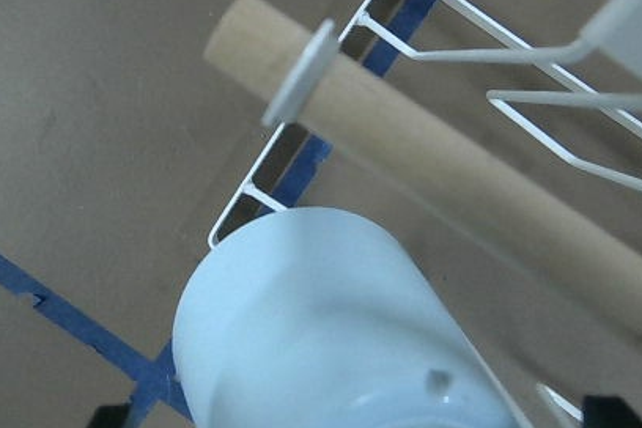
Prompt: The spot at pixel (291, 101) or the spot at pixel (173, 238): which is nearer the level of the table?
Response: The spot at pixel (173, 238).

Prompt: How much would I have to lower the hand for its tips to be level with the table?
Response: Around 12.9 cm.

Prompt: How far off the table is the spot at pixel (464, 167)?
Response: Around 17.4 cm.

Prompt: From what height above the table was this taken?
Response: Around 28.8 cm.

